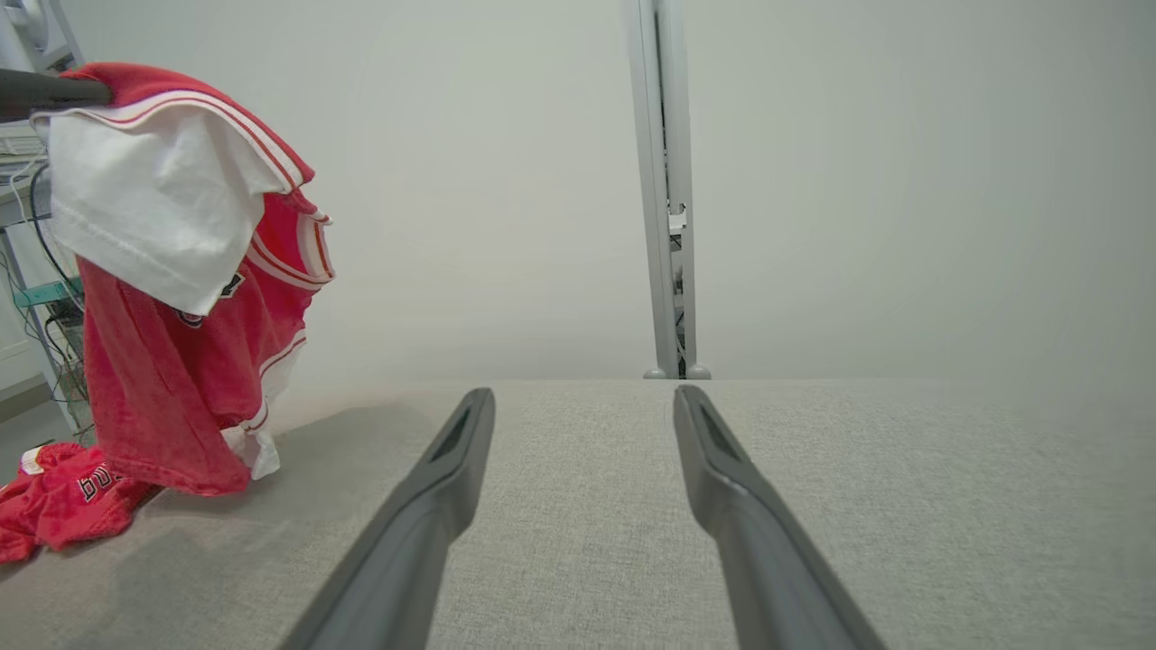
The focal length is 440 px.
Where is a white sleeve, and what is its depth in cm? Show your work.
Pixel: (163, 183)
Opposite edges: (102, 268), (189, 110)
Size in pixels = sqrt((189 - 102)^2 + (268 - 110)^2) = 180 px
Physical size: about 9.0 cm
Depth = focal length * physical size / size in pixels = 440 * 9.0 / 180 = 22.0 cm
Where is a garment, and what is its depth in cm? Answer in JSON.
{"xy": [191, 224], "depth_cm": 23.0}
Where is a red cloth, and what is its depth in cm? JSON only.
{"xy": [94, 499], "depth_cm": 35.5}
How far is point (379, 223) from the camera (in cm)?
75.3
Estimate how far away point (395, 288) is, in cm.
80.0
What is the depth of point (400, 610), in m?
0.060
